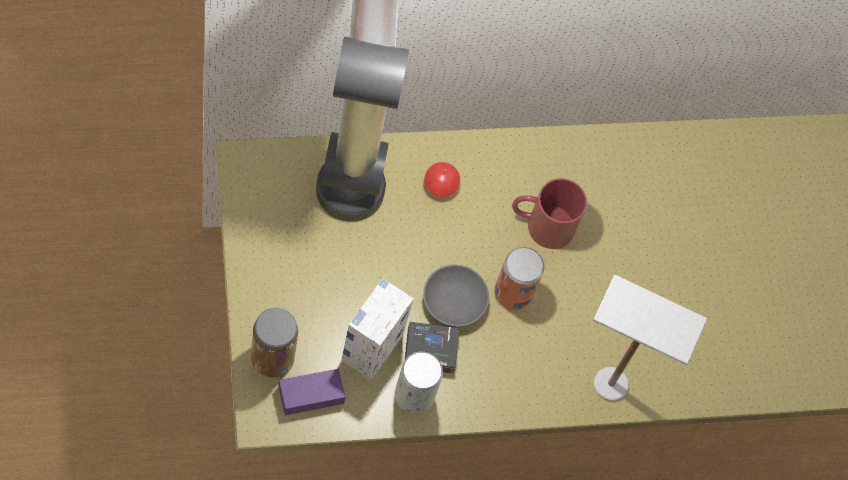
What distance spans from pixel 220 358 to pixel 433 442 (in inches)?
18.29

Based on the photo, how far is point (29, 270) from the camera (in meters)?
3.928

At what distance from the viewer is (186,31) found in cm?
418.7

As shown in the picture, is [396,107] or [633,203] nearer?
[396,107]

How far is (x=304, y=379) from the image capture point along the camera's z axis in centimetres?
307.7

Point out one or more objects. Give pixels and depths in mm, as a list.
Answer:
- box (376, 329): 2984 mm

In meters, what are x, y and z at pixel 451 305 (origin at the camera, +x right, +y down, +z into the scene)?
(0.046, 0.109, 3.188)

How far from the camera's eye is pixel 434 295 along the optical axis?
3188mm

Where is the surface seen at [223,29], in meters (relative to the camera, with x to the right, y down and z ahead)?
(-0.340, -0.357, 3.252)

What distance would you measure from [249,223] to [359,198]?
189mm

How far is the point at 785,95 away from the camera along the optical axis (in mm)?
3711

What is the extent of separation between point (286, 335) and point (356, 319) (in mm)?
112

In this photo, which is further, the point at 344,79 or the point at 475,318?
the point at 475,318

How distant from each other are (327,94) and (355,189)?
1.367 feet

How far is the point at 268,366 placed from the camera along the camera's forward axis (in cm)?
305.7

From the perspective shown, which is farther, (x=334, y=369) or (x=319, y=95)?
(x=319, y=95)

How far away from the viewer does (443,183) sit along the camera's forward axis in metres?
3.221

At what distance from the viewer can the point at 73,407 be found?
3.823 m
